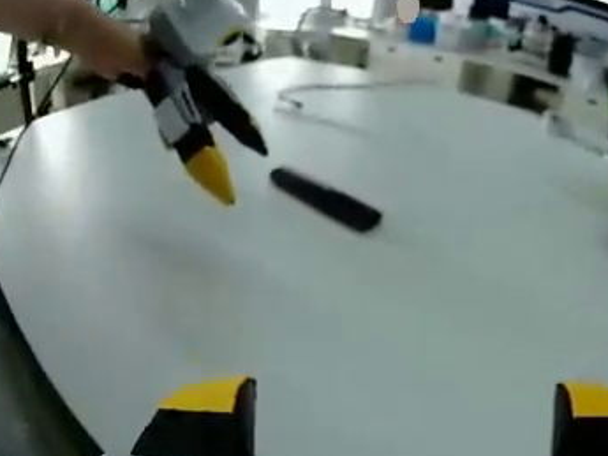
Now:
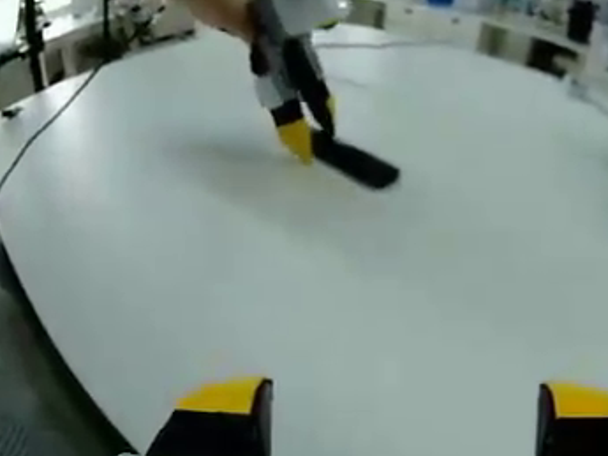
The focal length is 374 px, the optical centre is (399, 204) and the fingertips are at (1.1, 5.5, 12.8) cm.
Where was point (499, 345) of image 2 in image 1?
[483, 373]
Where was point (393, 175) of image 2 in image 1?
[376, 216]
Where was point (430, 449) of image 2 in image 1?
out of view
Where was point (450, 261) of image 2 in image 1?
[432, 297]
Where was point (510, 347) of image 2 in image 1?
[494, 374]
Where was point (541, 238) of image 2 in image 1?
[522, 273]
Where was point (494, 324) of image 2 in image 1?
[477, 354]
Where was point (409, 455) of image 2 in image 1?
out of view
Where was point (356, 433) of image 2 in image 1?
[345, 455]
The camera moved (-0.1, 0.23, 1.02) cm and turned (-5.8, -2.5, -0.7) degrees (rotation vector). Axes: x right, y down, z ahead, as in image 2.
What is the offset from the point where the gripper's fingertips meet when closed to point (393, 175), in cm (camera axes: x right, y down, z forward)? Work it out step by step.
Match in image 1: (376, 216)
Lens distortion: small
Without the rotation = (376, 216) rotated by (5.8, 2.5, 0.7) degrees = (392, 178)
Parallax in y = 178 − 175 = 3 px, too small to triangulate
Depth by eye ≈ 36.4 cm
Right of the camera = (x − centre x) × depth ÷ focal length = (393 − 399) × 36.4 ÷ 374 = -0.6 cm
Down from the camera = (y − centre y) × depth ÷ focal length = (175 − 204) × 36.4 ÷ 374 = -2.8 cm
From the fingertips = (right, down, depth) − fingertips = (-0.6, -2.8, 36.4) − (1.1, 5.5, 12.8) = (-1.7, -8.3, 23.6) cm
Would the fingertips close on that exact spot? no
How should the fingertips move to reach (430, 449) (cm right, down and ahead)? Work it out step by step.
Match in image 1: out of view, so can't triangulate
Depth by eye ≈ 16.6 cm
Right of the camera ≈ 1.7 cm
Down from the camera ≈ 13.0 cm
From the fingertips = (right, down, depth) − fingertips = (1.7, 13.0, 16.6) − (1.1, 5.5, 12.8) = (0.6, 7.5, 3.8) cm
Would the fingertips close on that exact spot? no
